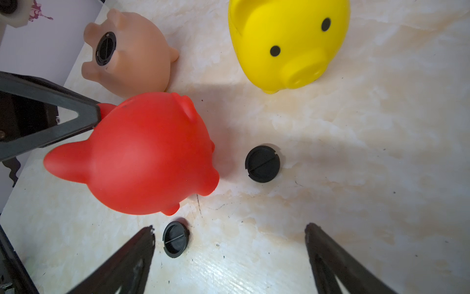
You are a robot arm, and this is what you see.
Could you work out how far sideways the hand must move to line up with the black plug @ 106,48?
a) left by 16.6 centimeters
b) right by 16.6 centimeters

a

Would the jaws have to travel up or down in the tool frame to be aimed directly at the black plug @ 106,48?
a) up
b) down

a

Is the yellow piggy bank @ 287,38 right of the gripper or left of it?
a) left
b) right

b

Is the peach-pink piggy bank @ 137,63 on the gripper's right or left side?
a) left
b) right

a

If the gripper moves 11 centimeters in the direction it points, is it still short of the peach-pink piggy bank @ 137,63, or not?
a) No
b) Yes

b

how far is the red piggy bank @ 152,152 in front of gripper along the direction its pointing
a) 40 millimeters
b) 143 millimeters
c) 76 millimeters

a

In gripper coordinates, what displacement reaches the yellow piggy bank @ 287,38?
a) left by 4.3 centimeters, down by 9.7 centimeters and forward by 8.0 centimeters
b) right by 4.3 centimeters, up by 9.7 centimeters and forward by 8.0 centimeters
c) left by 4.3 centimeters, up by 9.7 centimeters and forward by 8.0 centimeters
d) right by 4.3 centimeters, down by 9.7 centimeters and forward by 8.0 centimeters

b

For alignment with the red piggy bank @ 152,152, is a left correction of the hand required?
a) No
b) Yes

b

